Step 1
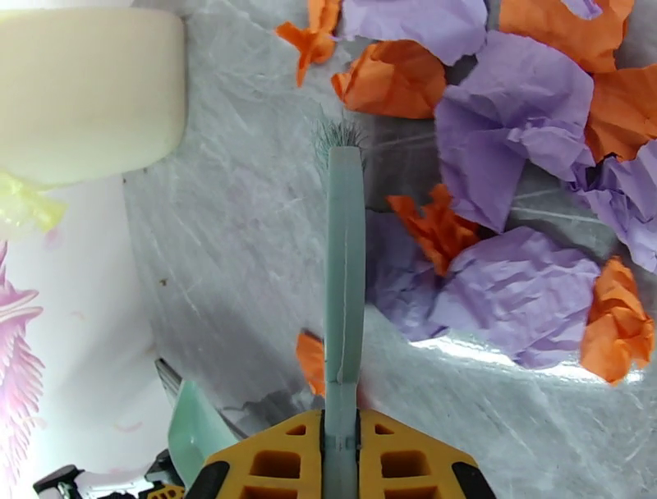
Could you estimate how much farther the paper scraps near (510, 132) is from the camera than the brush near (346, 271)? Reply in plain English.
Along the optical axis, the paper scraps near (510, 132) lie beyond the brush near (346, 271) by 1.2 inches.
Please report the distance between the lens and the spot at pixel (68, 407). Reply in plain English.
Seen from the camera, the spot at pixel (68, 407) lies at a depth of 19.9 inches.
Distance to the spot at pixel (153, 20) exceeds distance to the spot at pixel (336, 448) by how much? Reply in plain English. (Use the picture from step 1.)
From the camera, the spot at pixel (153, 20) is more distant than the spot at pixel (336, 448) by 7.2 inches.
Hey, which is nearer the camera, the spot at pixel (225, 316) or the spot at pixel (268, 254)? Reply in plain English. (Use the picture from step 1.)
For the spot at pixel (225, 316) versus the spot at pixel (268, 254), closer to the camera is the spot at pixel (268, 254).
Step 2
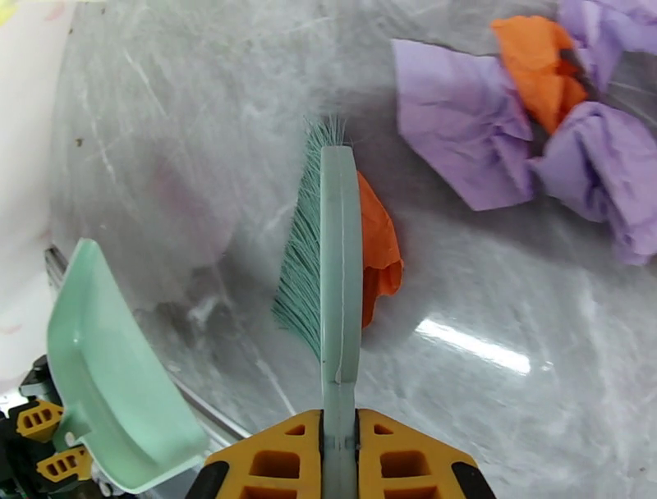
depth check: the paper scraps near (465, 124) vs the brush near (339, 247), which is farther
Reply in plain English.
Measured from the camera, the farther of the paper scraps near (465, 124) and the brush near (339, 247) is the paper scraps.
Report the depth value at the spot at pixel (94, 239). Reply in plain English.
The camera sees the spot at pixel (94, 239) at a depth of 12.8 inches.
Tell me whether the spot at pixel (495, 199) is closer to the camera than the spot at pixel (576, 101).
No.
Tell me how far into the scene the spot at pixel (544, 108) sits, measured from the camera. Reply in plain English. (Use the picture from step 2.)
Measured from the camera, the spot at pixel (544, 108) is 4.1 inches away.
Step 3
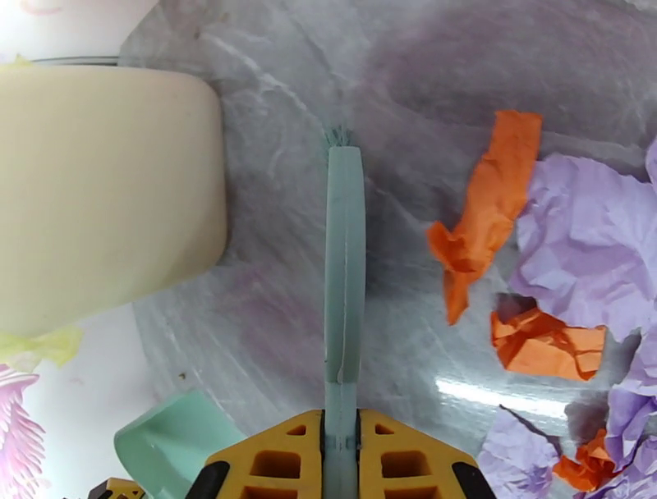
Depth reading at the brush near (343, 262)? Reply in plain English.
The brush near (343, 262) is at a depth of 3.0 inches.
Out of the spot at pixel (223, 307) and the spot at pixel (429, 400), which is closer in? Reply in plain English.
When the spot at pixel (223, 307) and the spot at pixel (429, 400) are compared by distance to the camera, the closer is the spot at pixel (429, 400).
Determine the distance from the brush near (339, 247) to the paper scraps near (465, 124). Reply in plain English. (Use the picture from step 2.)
Taking depth into account, the brush near (339, 247) and the paper scraps near (465, 124) are 3.7 inches apart.
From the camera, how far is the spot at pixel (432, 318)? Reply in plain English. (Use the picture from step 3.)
As far as I can tell, the spot at pixel (432, 318) is 7.1 inches from the camera.
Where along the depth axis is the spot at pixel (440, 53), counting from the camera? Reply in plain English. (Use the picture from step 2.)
The camera is separated from the spot at pixel (440, 53) by 5.1 inches.
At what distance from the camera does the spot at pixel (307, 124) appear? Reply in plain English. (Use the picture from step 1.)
Looking through the camera, the spot at pixel (307, 124) is about 8.1 inches away.
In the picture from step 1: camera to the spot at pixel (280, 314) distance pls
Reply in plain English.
Looking through the camera, the spot at pixel (280, 314) is about 10.8 inches away.
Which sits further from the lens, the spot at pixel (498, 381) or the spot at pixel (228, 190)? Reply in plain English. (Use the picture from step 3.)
When the spot at pixel (228, 190) and the spot at pixel (498, 381) are compared by camera distance, the farther is the spot at pixel (228, 190).
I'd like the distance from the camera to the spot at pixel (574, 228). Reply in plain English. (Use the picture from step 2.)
The spot at pixel (574, 228) has a depth from the camera of 4.8 inches.
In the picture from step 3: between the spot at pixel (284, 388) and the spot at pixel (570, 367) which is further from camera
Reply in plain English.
As for the spot at pixel (284, 388) and the spot at pixel (570, 367), the farther away is the spot at pixel (284, 388).
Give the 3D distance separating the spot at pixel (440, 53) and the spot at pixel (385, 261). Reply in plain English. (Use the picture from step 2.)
A straight line from the spot at pixel (440, 53) to the spot at pixel (385, 261) would be 3.9 inches long.
